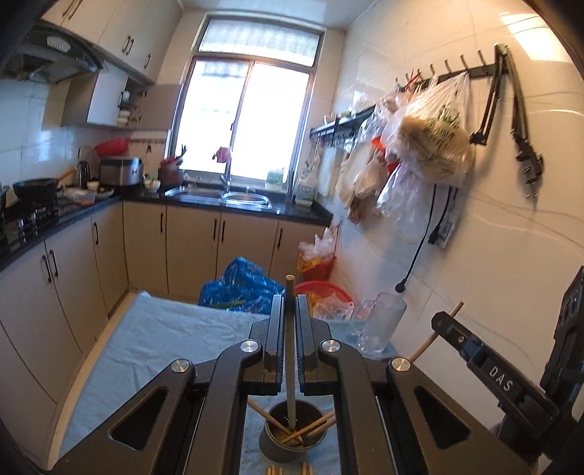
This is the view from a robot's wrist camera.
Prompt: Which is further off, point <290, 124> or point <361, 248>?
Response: That's point <290, 124>.

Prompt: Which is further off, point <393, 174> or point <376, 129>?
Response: That's point <376, 129>.

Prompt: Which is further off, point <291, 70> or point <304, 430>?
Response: That's point <291, 70>.

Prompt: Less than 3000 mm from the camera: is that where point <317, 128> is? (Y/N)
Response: Y

